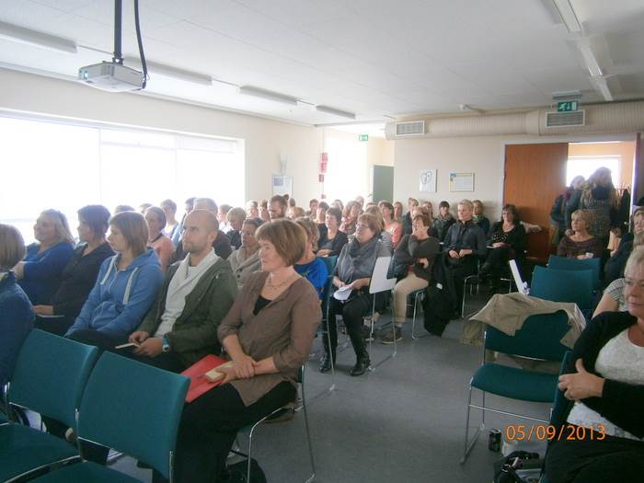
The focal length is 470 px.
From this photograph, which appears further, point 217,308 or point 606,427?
point 217,308

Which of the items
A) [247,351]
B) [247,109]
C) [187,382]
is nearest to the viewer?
[187,382]

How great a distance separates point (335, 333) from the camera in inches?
159

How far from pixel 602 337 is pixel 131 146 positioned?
23.8 ft

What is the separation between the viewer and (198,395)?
202cm

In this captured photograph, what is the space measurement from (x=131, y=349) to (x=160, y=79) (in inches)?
187

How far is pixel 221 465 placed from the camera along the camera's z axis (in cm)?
204

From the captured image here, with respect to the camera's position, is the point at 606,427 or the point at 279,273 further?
the point at 279,273

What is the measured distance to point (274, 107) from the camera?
26.9 feet

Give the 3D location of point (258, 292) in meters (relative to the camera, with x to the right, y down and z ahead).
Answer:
(-0.33, 0.26, 2.45)

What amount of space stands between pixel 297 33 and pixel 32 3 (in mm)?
2156

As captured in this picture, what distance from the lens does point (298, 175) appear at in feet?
34.3

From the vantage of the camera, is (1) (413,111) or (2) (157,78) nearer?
(2) (157,78)

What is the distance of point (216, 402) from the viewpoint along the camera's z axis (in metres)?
2.01

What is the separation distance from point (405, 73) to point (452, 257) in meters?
2.39

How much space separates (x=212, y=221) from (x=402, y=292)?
2.57 metres

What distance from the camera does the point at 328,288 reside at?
11.9ft

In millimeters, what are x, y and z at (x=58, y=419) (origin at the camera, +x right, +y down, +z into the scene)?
(-1067, 719, 1900)

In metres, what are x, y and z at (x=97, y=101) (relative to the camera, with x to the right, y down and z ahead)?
(-3.22, -2.00, 6.71)

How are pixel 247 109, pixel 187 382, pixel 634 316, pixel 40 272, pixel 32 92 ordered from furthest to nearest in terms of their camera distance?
pixel 247 109 > pixel 32 92 > pixel 40 272 > pixel 634 316 > pixel 187 382

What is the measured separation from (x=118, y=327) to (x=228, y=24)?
282 cm

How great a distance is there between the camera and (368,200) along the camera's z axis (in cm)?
1309

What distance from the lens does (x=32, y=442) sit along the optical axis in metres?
1.85
